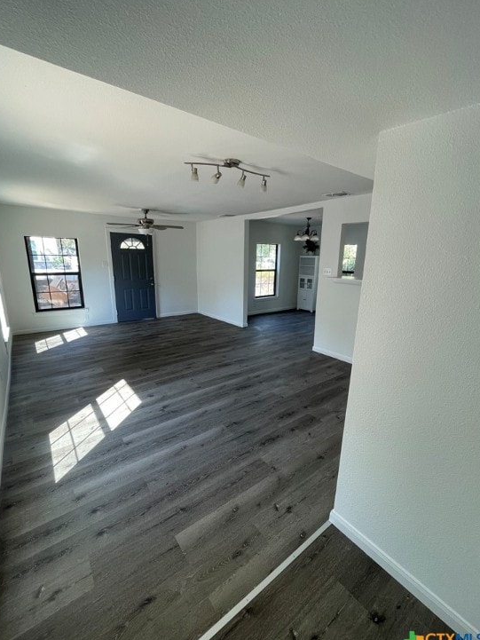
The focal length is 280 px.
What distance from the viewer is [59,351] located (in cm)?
461

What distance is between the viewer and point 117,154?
94.3 inches

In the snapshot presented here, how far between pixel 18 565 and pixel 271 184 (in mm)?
3726

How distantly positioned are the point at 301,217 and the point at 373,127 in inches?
203

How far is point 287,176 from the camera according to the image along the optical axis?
2947 millimetres

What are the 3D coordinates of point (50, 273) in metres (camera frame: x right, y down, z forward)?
(-3.85, -0.94, 5.70)

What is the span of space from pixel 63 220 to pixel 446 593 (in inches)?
276

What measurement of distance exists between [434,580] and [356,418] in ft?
2.51

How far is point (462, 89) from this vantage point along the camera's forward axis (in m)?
0.90

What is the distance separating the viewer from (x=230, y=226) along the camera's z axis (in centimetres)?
611

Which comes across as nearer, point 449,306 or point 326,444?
point 449,306

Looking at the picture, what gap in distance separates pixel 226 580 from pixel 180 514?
0.48 m

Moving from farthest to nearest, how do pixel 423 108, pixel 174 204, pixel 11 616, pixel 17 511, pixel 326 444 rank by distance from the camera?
1. pixel 174 204
2. pixel 326 444
3. pixel 17 511
4. pixel 11 616
5. pixel 423 108

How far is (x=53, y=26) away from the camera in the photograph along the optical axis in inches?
29.3

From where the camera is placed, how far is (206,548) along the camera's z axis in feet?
5.03

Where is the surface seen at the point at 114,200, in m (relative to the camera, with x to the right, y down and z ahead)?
(-1.95, -1.85, 4.33)

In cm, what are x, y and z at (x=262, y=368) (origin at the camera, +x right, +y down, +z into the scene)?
(32, 70, 396)

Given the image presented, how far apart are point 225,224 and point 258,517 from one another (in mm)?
5661

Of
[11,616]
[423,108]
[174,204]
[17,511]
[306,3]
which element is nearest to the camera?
[306,3]

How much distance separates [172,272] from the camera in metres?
7.01

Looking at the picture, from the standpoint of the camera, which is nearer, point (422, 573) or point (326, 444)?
point (422, 573)

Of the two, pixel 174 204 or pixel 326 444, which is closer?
pixel 326 444

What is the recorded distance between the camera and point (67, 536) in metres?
1.60
